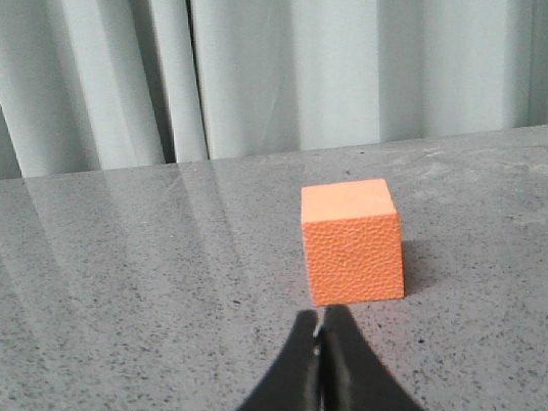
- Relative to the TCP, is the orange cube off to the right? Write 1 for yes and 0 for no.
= 1
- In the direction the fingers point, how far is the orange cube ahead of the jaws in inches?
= 7.0
